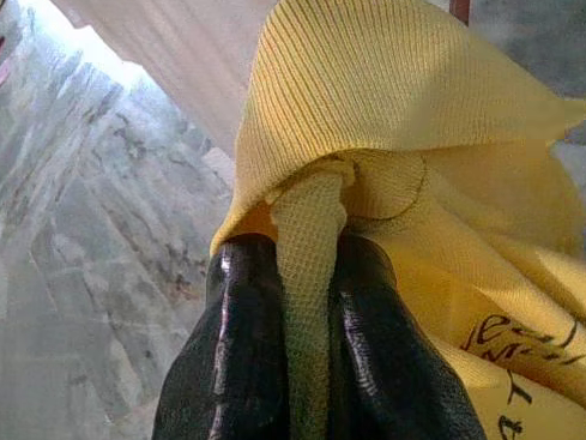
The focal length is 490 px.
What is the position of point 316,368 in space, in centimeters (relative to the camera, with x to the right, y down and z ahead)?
(0.3, 2.1, 6.9)

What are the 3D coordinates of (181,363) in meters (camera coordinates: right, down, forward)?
(-0.014, 0.019, 0.062)

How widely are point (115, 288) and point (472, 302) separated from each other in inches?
48.03

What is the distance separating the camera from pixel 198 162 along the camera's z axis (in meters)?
1.207

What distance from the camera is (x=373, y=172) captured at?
91 millimetres

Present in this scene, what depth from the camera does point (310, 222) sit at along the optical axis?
0.250 ft

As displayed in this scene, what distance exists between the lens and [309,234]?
75 mm

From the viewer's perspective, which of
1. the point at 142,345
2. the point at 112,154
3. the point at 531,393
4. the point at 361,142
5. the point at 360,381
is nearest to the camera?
the point at 360,381

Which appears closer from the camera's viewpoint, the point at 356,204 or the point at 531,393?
the point at 356,204

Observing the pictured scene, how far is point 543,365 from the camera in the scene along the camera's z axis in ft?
0.418

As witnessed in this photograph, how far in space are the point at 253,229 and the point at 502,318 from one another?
75mm

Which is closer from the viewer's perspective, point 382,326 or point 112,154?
point 382,326

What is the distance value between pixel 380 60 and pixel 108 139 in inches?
58.99

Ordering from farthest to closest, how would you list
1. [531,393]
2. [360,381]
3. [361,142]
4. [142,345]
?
[142,345] → [531,393] → [361,142] → [360,381]

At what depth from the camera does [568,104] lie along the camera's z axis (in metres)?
0.145

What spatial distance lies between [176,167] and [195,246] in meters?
0.245

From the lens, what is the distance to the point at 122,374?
44.14 inches

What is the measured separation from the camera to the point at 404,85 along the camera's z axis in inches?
3.49

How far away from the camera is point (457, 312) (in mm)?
121

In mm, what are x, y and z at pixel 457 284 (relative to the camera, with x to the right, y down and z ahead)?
(39, 16, 118)

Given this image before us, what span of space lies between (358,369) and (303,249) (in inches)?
0.81

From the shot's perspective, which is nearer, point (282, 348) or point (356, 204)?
point (282, 348)
